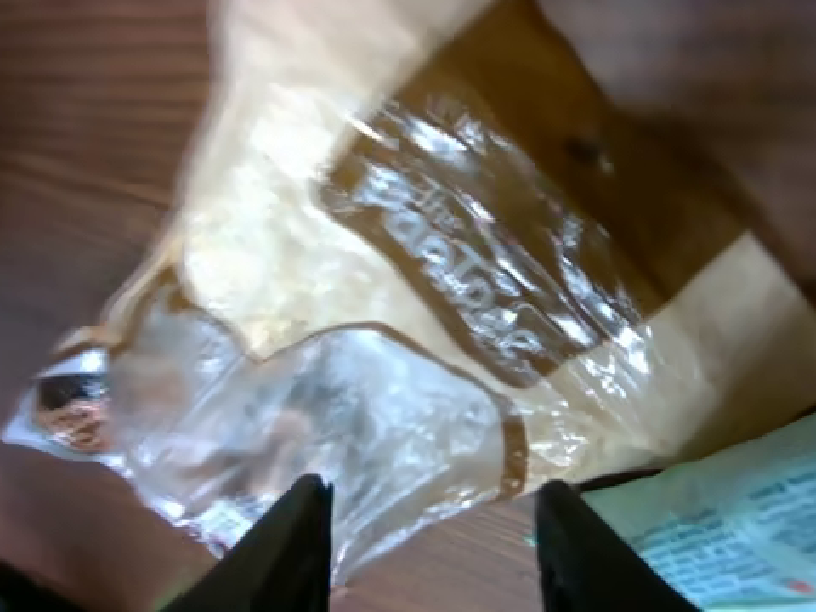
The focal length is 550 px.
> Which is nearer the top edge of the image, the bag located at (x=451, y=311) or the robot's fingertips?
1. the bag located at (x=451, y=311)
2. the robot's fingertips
1.
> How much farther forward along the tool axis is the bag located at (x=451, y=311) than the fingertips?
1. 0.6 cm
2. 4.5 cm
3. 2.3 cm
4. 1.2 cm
2.
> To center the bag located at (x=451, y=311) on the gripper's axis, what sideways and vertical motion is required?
0.0 cm right / 1.5 cm up
